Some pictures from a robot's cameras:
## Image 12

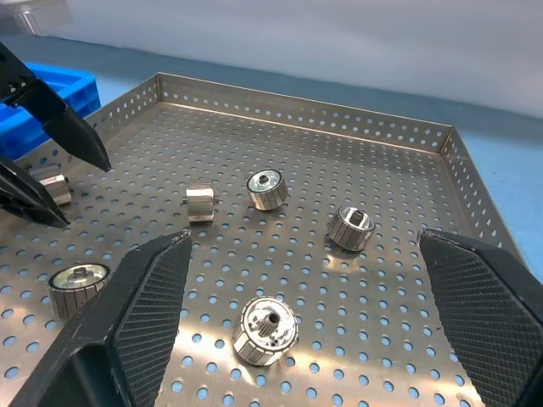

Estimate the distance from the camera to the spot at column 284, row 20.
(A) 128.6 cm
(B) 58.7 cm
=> (B) 58.7 cm
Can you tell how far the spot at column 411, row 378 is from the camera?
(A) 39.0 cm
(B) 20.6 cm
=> (B) 20.6 cm
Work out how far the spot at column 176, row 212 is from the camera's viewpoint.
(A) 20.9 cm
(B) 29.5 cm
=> (B) 29.5 cm
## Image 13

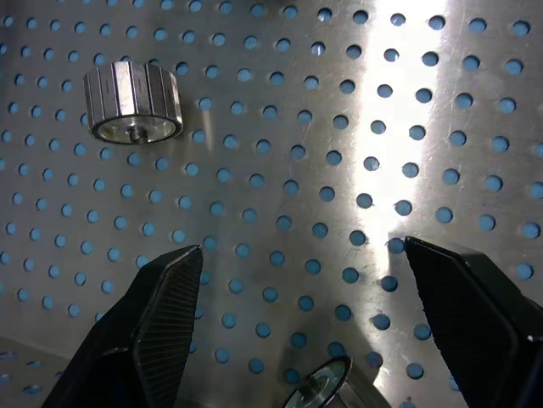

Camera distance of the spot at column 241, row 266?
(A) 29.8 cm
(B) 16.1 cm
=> (B) 16.1 cm
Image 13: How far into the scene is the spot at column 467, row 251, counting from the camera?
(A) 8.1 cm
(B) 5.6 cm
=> (A) 8.1 cm
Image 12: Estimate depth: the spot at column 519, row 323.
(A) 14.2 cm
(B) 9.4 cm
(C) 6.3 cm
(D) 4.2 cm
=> (C) 6.3 cm
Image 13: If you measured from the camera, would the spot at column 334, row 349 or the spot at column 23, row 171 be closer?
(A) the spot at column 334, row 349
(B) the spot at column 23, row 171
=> (A) the spot at column 334, row 349
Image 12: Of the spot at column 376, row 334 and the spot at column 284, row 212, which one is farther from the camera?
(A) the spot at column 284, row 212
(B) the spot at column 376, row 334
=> (A) the spot at column 284, row 212
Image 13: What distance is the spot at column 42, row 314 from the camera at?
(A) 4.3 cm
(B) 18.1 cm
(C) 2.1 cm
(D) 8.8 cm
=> (B) 18.1 cm
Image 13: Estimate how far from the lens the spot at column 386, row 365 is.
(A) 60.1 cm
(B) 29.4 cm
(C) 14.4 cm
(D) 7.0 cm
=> (C) 14.4 cm
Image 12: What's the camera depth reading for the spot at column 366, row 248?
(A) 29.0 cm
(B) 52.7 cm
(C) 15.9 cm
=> (A) 29.0 cm
